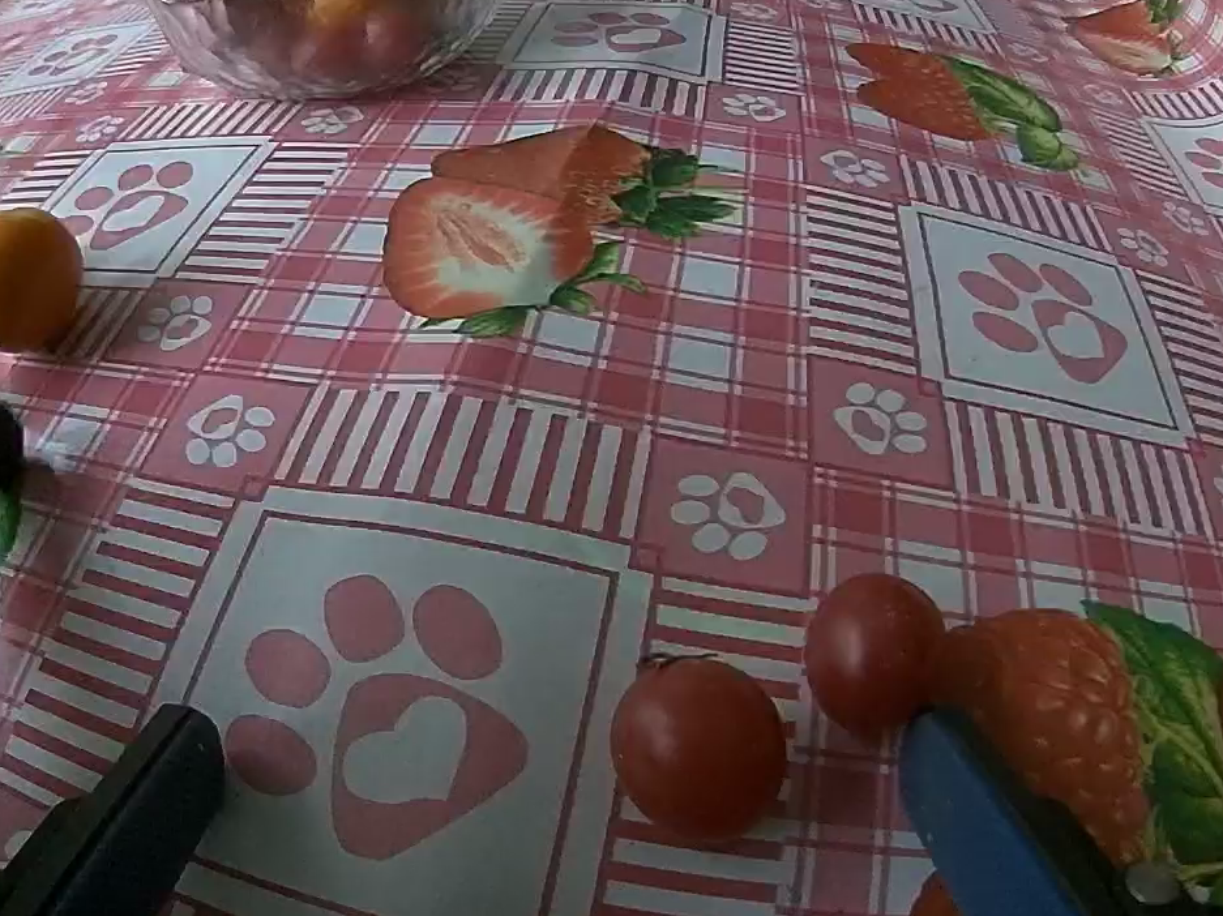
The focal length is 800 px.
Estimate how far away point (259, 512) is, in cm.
13.6
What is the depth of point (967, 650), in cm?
11.8
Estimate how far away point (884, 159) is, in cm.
20.3
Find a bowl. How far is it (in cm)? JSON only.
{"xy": [341, 28], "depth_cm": 19.8}
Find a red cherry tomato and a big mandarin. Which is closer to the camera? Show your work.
Red cherry tomato: at (696, 735), depth ≈ 9.4 cm
Big mandarin: at (15, 287), depth ≈ 14.5 cm
Comparison: 9.4 < 14.5
Answer: red cherry tomato
